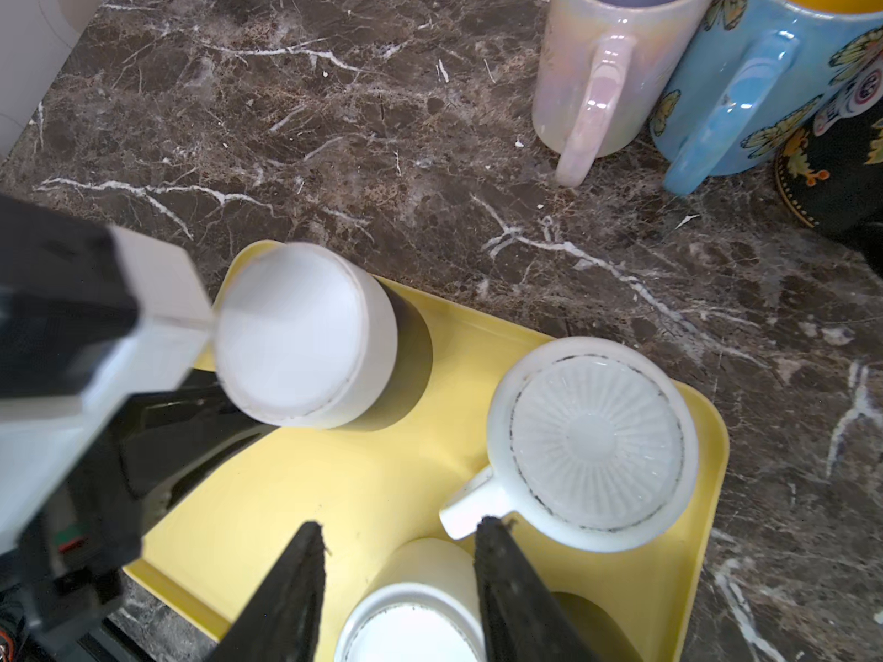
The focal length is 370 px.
Operator: On which side of the ribbed white mug located at (593, 447) do the gripper's jaws appear in the photo, left or right?
[A] right [B] left
Robot: B
Operator: Getting the bottom-up cream mug located at (410, 619) to the ribbed white mug located at (593, 447) means moving it which way on screen, right or left?
[A] left [B] right
Robot: B
Operator: is the ribbed white mug located at (593, 447) down or up from the bottom-up cream mug located at (410, 619) in the photo? select one
[A] down [B] up
Robot: B
